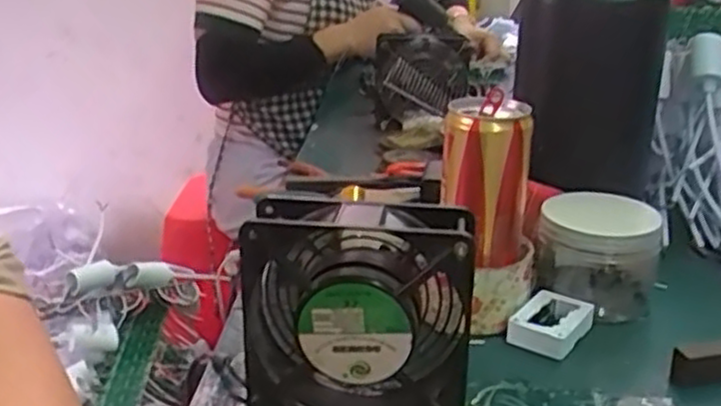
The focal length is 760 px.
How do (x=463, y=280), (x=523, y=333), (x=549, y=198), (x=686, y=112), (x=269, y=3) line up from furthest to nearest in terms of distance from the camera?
(x=269, y=3) → (x=686, y=112) → (x=549, y=198) → (x=523, y=333) → (x=463, y=280)

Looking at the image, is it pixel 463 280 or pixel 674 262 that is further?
pixel 674 262

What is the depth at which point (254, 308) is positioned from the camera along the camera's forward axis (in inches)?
16.61

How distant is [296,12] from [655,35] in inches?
34.57

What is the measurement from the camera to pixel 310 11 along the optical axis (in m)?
1.294

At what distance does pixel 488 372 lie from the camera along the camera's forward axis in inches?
18.36

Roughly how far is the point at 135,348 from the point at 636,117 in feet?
1.787

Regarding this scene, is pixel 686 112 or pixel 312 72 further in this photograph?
pixel 312 72

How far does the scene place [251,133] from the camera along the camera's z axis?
1.334 metres

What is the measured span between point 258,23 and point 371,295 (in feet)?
3.194

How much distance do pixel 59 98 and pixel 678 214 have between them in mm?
1664

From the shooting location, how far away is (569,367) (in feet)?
1.541

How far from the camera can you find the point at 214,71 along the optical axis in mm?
1198

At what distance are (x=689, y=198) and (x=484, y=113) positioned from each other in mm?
235

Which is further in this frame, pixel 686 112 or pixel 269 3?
pixel 269 3

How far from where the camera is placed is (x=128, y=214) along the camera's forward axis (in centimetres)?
205.4

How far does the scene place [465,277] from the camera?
1.236 ft

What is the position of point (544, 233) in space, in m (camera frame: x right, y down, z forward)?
(0.132, 0.022, 0.539)

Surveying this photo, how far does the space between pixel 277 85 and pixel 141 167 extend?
2.814 feet

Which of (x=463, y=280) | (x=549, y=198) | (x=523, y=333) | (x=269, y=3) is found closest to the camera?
(x=463, y=280)

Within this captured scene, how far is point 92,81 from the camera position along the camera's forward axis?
1.918 meters

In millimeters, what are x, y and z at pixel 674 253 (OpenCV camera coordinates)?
(252, 41, 607)

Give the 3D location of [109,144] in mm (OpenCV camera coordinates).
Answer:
(-630, -147, 1897)
